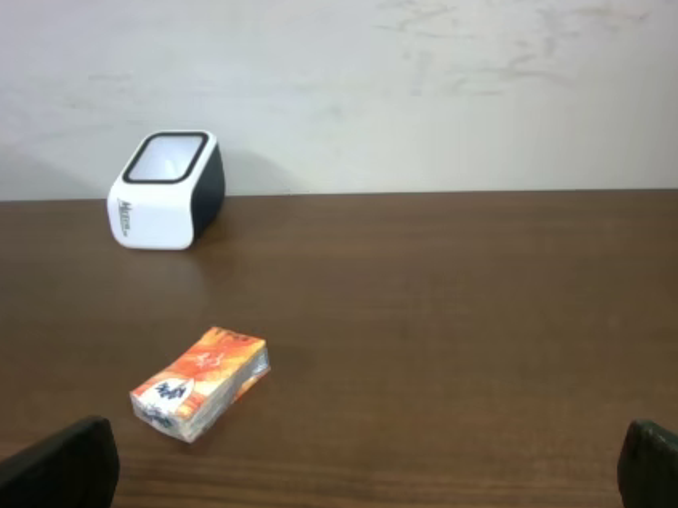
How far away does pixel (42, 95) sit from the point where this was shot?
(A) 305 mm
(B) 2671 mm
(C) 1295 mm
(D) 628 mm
D

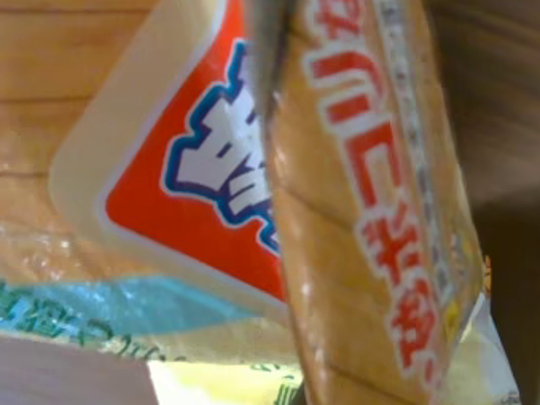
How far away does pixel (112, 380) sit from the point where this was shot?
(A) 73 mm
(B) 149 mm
B

